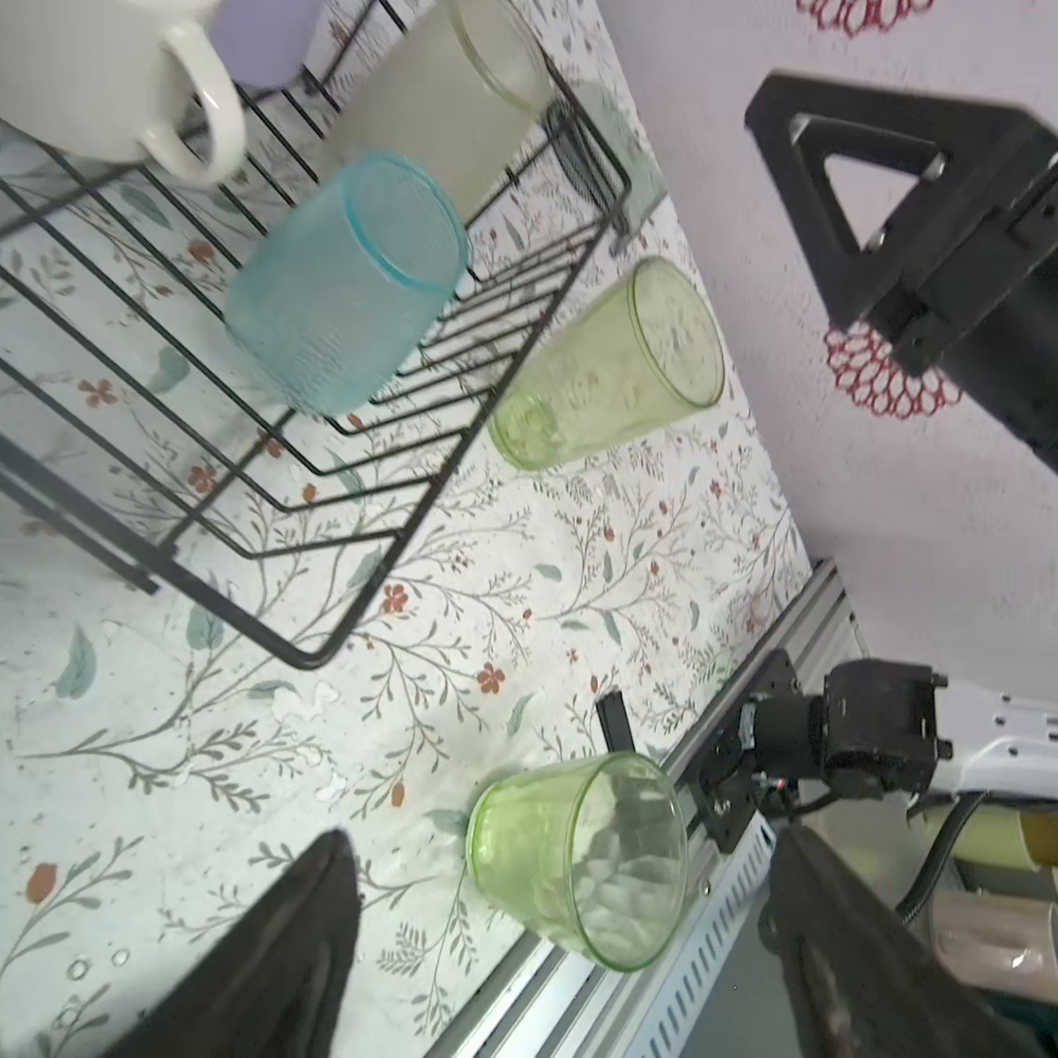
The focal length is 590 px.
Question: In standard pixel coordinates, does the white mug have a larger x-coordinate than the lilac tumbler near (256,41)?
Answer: no

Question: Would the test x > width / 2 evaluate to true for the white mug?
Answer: no

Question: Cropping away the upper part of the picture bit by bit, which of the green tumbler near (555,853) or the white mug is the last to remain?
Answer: the green tumbler

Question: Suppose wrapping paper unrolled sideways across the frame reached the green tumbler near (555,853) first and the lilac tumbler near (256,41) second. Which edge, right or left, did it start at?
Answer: right

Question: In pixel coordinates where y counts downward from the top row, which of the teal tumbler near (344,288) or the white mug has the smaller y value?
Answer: the white mug

